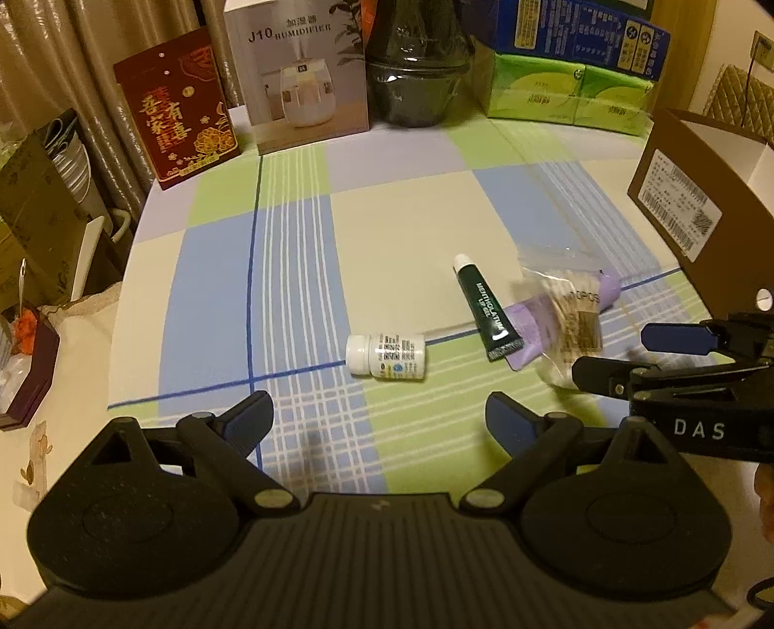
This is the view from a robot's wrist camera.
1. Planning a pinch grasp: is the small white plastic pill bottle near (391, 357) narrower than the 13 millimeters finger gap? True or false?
false
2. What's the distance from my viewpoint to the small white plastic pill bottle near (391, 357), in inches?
7.9 inches from the camera.
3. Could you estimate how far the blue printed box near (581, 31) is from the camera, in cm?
Depth: 27.9 centimeters.
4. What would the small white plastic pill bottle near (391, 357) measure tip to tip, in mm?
Approximately 45 millimeters.
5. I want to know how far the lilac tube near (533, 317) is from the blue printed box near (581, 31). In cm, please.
Around 36.2 centimeters.
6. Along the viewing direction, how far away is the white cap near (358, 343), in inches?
Somewhere near 8.1 inches.
